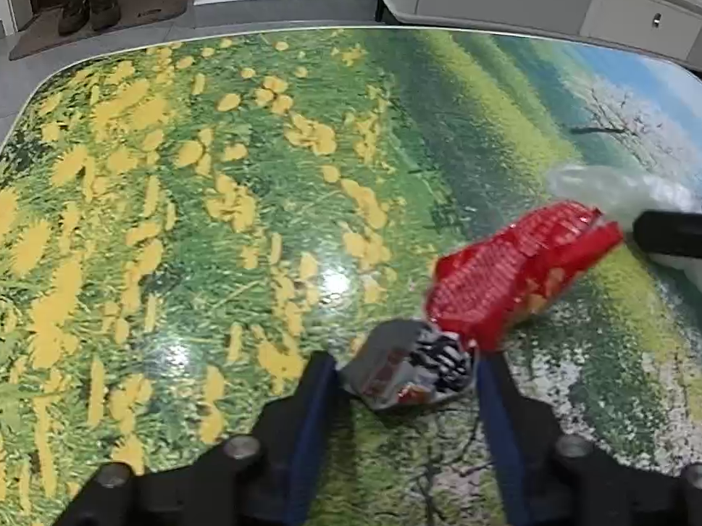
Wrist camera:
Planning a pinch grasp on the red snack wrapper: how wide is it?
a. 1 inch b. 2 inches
a
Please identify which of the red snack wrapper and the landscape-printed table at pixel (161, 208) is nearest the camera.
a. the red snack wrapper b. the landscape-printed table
a
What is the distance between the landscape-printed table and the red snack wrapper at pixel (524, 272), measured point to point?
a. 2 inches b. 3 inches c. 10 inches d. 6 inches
d
